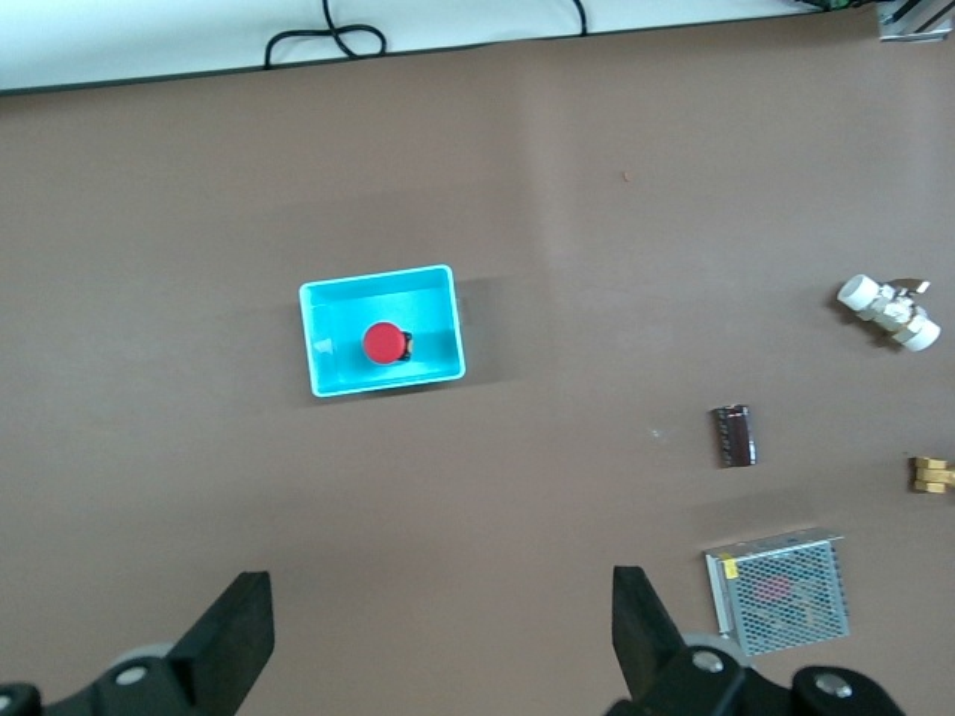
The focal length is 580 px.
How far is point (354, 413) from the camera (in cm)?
61.0
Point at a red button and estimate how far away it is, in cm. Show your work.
Position in the image: (385, 342)
Edge pixels: (363, 343), (408, 343)
Span in the image = 408 − 363 = 45 px
Actual span ≈ 4.1 cm
Depth = focal length × actual span ÷ span in the image = 580 × 4.1 ÷ 45 = 52.8 cm
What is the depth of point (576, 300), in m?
0.61
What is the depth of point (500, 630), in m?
0.61
